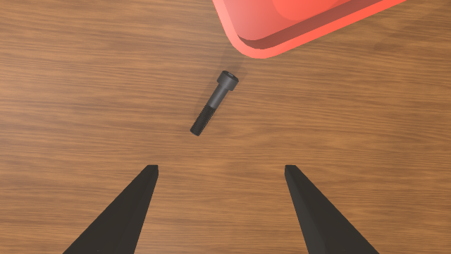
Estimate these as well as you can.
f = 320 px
1. How much more forward travel do the fingers need to be level with the bolt at (214, 101) in centimetres?
Approx. 10.7 centimetres.
2. Robot, how far forward along the gripper's axis is pixel (351, 152) from your fingertips in centimetres?
Approx. 12.7 centimetres.
3. Work out where to send the fingers, relative to themselves, to reach pixel (46, 32). Report lengths in centimetres.
13.1 centimetres to the left / 5.7 centimetres up / 11.1 centimetres forward.
4. Tell me how far the end effector's fingertips are from pixel (354, 149). Report lengths in centimetres.
Approx. 18.2 centimetres.
5. In the wrist camera, up or down from the end effector centerline, how far is the bolt at (214, 101) in centimetres?
0.4 centimetres up.
